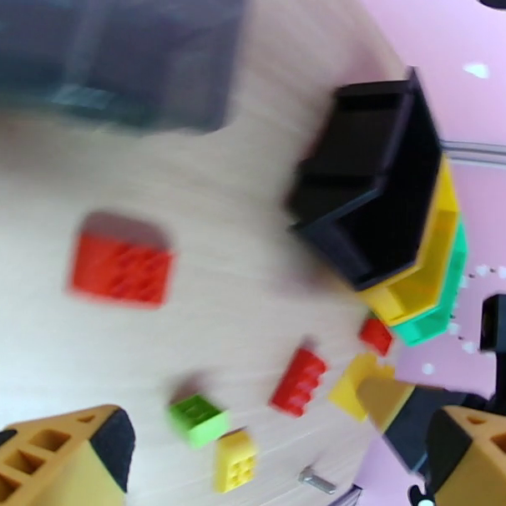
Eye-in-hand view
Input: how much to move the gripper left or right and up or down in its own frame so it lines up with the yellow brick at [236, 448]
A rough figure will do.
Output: Shift 1 inch to the left and 7 inches down.
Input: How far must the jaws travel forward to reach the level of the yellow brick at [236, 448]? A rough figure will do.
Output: 4 inches ahead.
